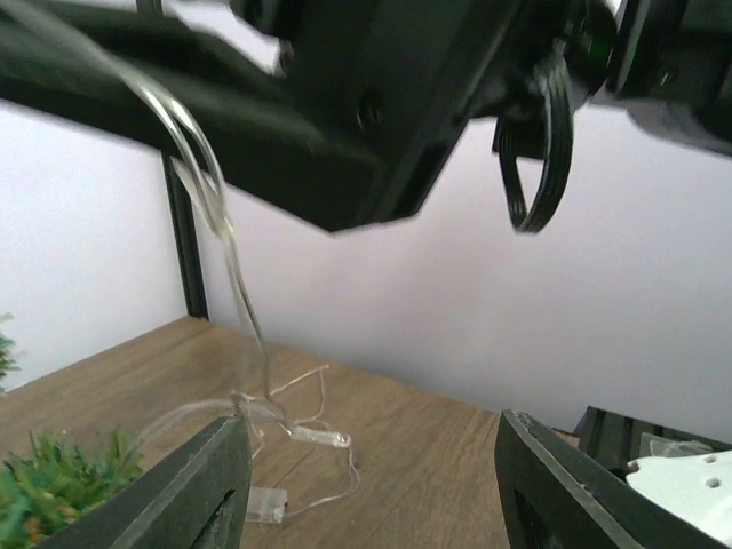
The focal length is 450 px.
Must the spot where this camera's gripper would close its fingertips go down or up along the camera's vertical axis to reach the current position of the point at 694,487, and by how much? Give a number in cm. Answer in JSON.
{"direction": "down", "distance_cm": 7.0}

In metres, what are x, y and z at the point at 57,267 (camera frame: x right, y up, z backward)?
(-0.492, 0.018, -0.697)

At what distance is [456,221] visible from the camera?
1.895 ft

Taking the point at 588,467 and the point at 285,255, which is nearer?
the point at 588,467

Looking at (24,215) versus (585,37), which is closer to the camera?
(585,37)

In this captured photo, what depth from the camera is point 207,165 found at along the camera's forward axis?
7.4 cm

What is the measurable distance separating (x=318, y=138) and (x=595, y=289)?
1.661 feet

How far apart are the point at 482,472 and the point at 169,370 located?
474mm

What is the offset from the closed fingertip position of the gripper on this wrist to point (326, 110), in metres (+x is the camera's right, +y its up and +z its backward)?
(-0.011, 0.073, -0.006)

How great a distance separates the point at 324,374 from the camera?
0.65 meters

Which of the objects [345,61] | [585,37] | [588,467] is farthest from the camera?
[585,37]

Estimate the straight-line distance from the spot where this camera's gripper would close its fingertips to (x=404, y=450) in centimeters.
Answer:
43.1

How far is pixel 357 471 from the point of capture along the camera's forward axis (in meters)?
0.47

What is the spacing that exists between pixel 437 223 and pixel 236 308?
1.529 feet

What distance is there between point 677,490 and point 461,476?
0.846 ft

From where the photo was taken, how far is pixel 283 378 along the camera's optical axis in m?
0.64

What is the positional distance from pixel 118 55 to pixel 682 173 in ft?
1.65

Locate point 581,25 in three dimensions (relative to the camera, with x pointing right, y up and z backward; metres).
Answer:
(0.063, 0.076, -0.133)

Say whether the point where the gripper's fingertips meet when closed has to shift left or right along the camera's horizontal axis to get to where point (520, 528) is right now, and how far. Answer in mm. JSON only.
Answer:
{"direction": "right", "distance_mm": 26}

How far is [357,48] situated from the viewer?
97 mm

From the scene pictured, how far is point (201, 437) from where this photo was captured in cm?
7.8

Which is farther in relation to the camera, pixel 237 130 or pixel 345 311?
pixel 345 311

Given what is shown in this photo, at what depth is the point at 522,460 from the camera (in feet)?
0.23

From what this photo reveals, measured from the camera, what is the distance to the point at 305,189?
89 mm

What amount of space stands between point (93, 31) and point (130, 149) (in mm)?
798

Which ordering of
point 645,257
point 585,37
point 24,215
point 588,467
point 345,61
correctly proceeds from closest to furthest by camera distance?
point 588,467 < point 345,61 < point 585,37 < point 645,257 < point 24,215

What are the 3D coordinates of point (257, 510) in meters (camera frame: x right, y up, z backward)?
(-0.104, -0.214, -0.410)
